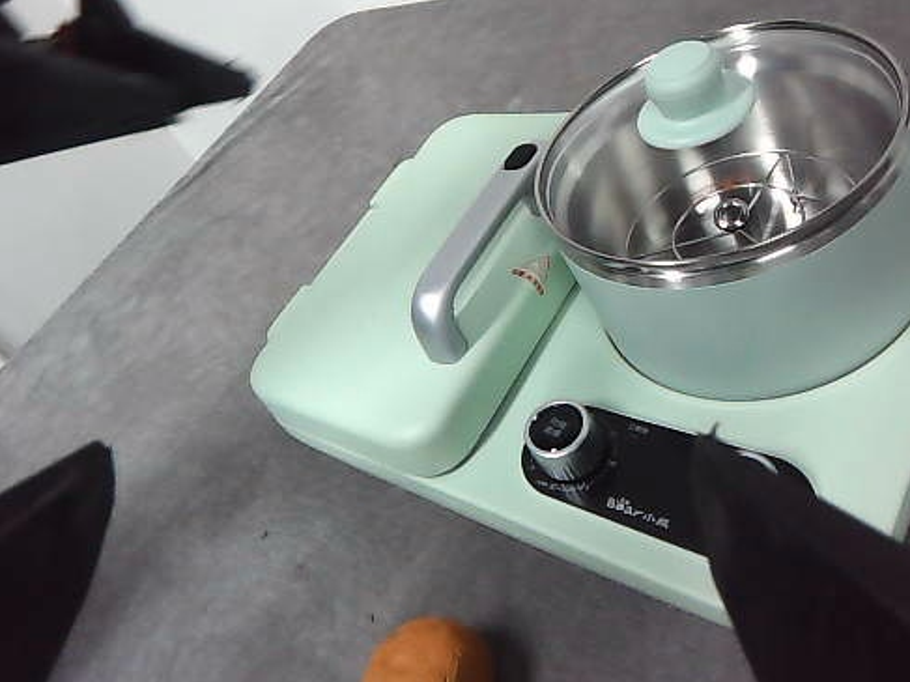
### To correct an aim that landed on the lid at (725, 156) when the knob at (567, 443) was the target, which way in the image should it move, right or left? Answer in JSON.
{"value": "left"}

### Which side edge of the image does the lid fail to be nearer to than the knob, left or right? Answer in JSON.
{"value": "left"}

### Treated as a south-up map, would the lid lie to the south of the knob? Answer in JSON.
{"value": "yes"}

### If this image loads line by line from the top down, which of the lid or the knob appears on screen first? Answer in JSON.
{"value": "the lid"}

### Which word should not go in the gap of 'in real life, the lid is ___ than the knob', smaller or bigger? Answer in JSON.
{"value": "smaller"}

